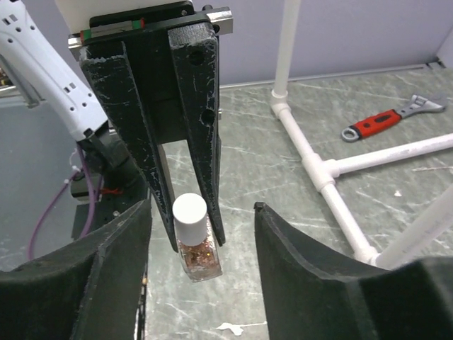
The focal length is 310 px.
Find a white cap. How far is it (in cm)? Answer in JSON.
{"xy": [189, 208], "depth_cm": 13.9}
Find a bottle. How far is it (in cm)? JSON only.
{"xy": [197, 247], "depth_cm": 16.7}
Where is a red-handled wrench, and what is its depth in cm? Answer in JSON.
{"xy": [422, 104], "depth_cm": 63.7}
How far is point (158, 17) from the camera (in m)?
0.147
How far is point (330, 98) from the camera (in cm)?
68.5
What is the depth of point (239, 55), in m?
0.727
